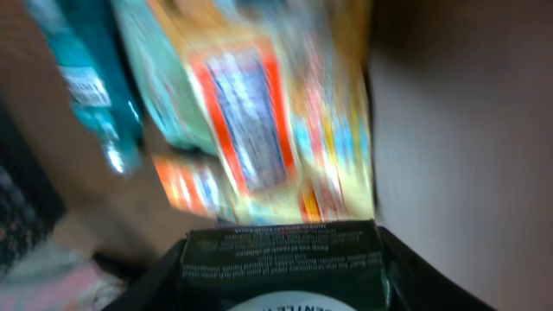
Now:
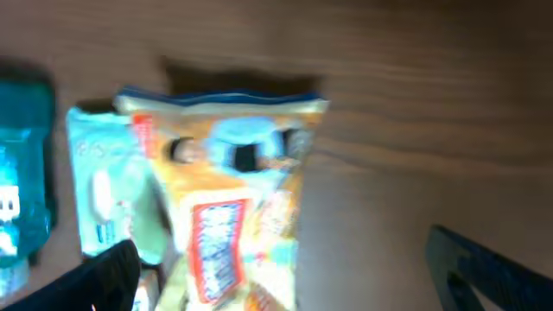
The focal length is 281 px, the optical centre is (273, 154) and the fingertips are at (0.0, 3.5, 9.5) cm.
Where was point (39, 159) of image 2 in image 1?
[110, 54]
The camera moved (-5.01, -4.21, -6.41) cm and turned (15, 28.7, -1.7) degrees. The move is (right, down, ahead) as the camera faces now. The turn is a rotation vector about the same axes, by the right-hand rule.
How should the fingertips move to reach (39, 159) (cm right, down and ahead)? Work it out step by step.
Match in image 1: (110, 54)
Lens distortion: small
Without the rotation = (110, 54) rotated by (-15, -28.7, 1.7) degrees = (-151, 88)
Parallax in x = -151 − 39 = -190 px
Pixels from centre = -151 − 273 = -424 px
Depth = (focal length × move right − pixels from centre × move ahead) / parallax = (281 × (-5.01) − (-424) × (-6.41)) / (-190) = (-1407.81 − 2717.84) / (-190) = -4125.65 / (-190) = 21.7 cm
Right of the camera ≈ -18.4 cm
Down from the camera ≈ 0.4 cm
From the fingertips = (right, down, depth) − fingertips = (-18.4, 0.4, 21.7) − (0.0, 3.5, 9.5) = (-18.4, -3.1, 12.2) cm
If I closed now, would that point be between the fingertips? no
